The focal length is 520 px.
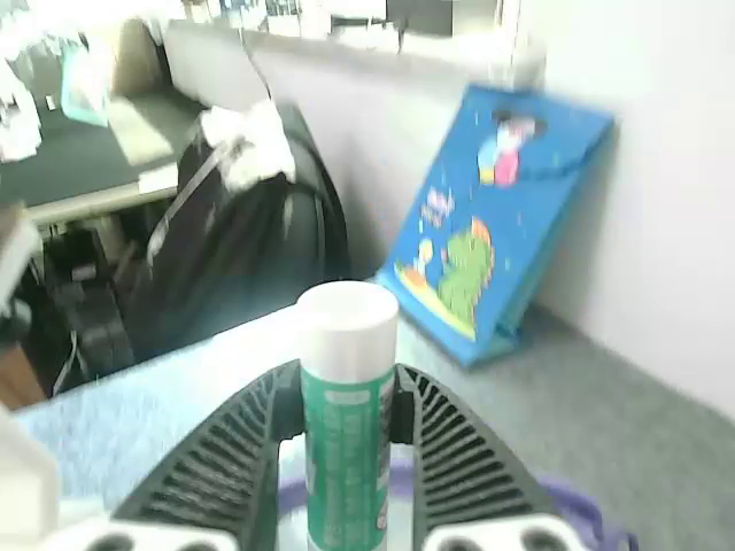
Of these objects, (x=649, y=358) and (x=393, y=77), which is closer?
(x=649, y=358)

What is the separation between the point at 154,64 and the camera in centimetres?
187.9

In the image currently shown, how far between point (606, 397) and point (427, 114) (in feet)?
1.358

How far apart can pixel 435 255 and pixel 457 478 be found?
50.9 centimetres

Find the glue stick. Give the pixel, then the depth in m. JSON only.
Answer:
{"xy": [348, 401], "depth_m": 0.114}

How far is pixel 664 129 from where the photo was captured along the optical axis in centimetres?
43.1

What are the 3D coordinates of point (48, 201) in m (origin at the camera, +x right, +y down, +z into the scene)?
(-0.652, -0.147, 1.026)

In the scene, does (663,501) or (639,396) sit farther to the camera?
(639,396)

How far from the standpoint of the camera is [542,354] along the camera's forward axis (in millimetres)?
545

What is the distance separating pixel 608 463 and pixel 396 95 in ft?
1.770

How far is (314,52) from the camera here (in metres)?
0.910

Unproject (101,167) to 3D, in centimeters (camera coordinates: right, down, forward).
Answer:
(-63.6, -25.0, 119.1)

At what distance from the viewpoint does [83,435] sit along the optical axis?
482mm

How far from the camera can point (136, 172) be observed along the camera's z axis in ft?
3.743

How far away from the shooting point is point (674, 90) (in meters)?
0.415

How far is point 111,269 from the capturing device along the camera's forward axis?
1.801 meters

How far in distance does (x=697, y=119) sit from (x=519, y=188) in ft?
0.524

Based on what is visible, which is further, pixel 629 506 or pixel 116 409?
pixel 116 409
